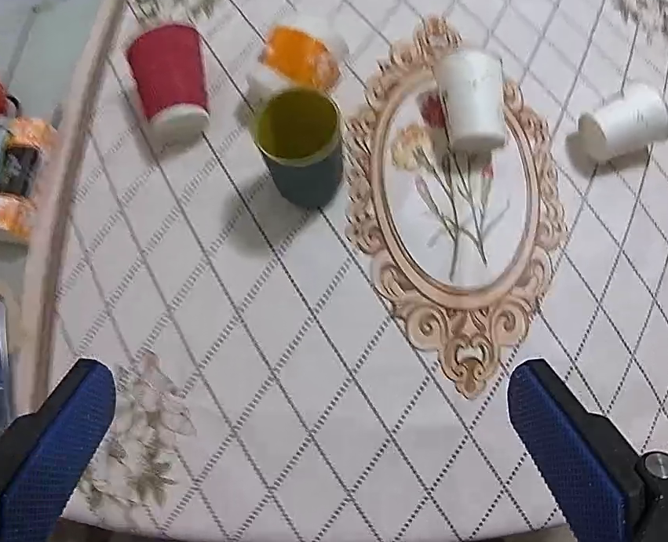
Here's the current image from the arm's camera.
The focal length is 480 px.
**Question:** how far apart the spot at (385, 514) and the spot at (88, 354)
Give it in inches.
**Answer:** 12.2 inches

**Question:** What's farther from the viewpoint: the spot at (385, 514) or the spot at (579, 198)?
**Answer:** The spot at (579, 198)

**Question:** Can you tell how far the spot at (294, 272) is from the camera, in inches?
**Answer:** 16.9 inches

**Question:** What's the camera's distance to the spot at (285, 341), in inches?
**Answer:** 16.3 inches

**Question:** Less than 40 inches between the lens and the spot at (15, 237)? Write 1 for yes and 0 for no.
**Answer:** 1

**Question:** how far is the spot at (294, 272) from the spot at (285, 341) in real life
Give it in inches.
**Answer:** 2.5 inches

